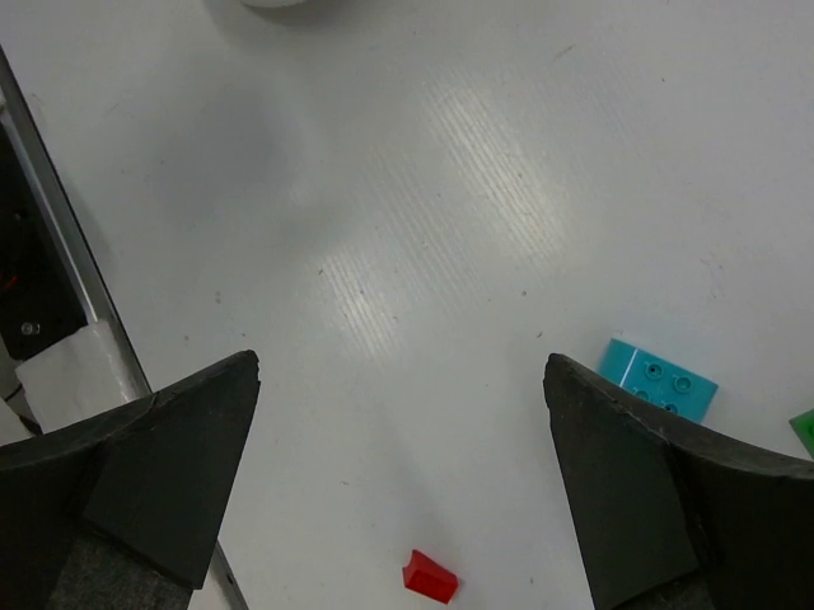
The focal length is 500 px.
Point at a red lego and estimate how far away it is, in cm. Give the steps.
Pixel: (427, 578)
Endpoints: (406, 566), (456, 591)
Size in the image = √((456 - 406)² + (591 - 566)²) = 56 px
True size ≈ 3.6 cm
Distance = focal length · true size / size in the image = 500 · 3.6 / 56 = 32.1 cm
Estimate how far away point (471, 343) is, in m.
0.331
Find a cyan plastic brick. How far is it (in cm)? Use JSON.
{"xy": [682, 393], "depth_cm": 26.7}
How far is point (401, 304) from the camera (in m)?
0.342
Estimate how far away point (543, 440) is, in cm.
31.9
